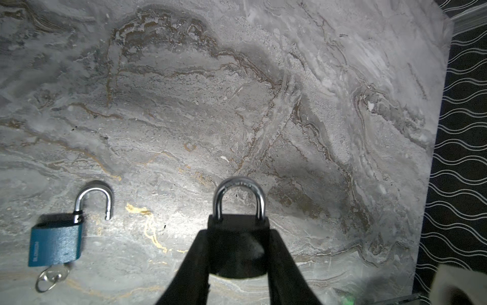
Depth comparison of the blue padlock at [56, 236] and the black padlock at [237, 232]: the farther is the blue padlock.
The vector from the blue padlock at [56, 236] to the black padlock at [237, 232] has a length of 19.9 cm.
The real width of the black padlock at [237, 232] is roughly 3.1 cm.
